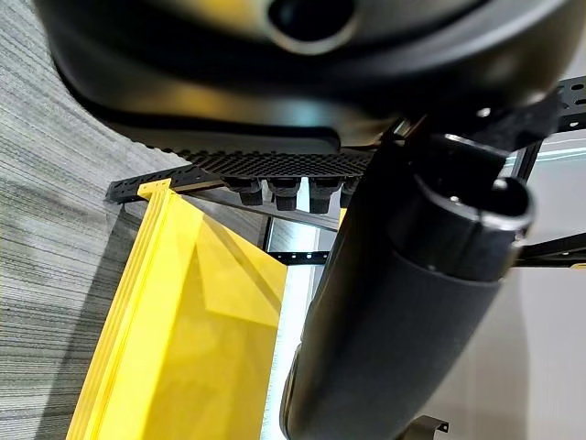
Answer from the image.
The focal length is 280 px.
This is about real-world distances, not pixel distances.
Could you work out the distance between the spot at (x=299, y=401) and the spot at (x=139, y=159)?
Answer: 68.1 cm.
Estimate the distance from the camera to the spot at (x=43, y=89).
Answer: 46.7 cm.
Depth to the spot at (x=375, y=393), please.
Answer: 6.7 cm.
